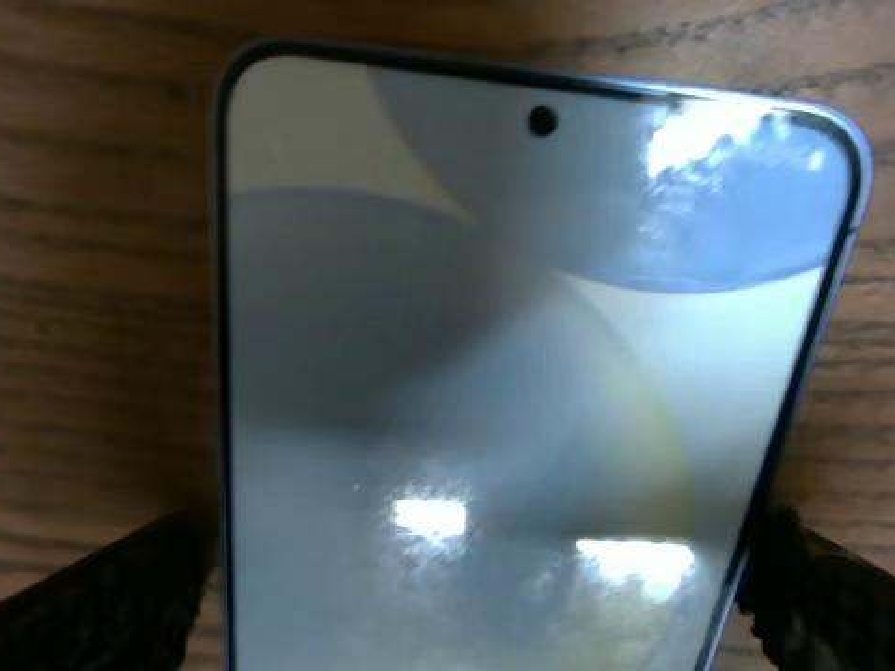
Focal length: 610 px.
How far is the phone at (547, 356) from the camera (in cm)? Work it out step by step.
Actual span ≈ 8.3 cm
Edges: (220, 356), (813, 356)
Span in pixels = 813 − 220 = 593 px
Depth = focal length × actual span ÷ span in pixels = 610 × 8.3 ÷ 593 = 8.5 cm
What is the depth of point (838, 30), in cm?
7.2
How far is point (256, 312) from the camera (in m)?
0.083
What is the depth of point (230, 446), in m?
0.090
